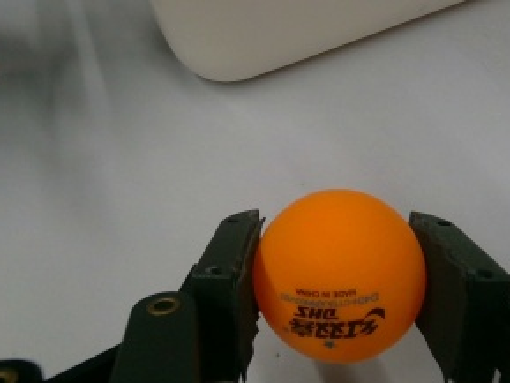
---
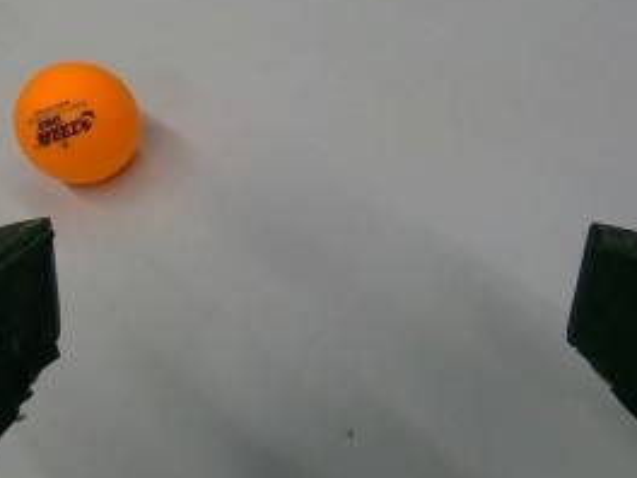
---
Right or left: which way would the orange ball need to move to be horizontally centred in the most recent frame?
right
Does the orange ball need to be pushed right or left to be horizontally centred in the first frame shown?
left
